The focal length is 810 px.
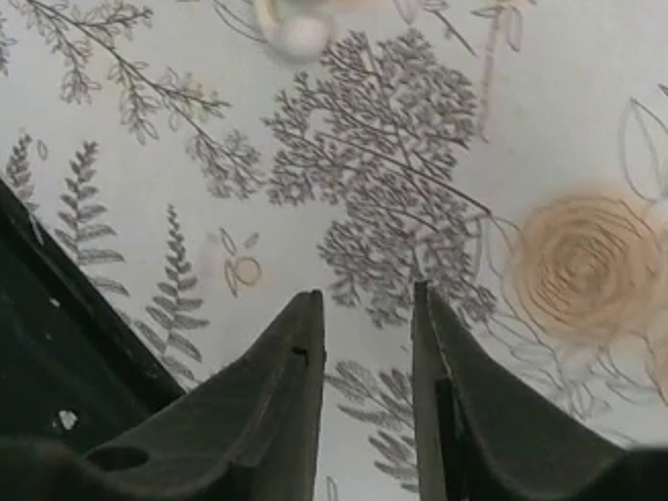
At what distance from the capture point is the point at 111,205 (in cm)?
22.8

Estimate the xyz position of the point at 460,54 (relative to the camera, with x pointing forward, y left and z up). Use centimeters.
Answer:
(20.1, -3.2, 5.0)

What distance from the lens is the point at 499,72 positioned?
20.0 cm

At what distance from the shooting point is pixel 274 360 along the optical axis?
109 millimetres

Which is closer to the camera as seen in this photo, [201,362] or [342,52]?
[342,52]

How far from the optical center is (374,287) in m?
0.217

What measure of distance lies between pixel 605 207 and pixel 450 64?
0.054 m

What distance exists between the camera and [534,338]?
0.691ft

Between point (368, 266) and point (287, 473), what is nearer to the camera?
point (287, 473)

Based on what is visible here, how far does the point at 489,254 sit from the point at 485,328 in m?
0.020

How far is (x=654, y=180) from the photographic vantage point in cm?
19.7

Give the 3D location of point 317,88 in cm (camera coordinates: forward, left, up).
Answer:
(21.0, 0.4, 4.3)

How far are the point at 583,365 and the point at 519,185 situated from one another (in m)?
0.050

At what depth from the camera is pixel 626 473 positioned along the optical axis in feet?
0.119

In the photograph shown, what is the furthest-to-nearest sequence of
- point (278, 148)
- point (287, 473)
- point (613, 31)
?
point (278, 148) > point (613, 31) > point (287, 473)

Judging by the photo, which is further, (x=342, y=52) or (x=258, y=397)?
(x=342, y=52)

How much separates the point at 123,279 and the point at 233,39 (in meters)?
0.074

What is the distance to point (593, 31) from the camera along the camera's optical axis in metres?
0.194

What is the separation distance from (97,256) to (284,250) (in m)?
0.055

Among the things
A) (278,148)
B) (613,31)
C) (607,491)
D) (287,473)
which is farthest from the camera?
(278,148)

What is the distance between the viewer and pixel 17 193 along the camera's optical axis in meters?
0.233

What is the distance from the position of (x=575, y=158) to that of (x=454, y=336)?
0.325 feet

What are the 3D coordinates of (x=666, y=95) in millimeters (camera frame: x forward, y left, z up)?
(193, -83, 38)
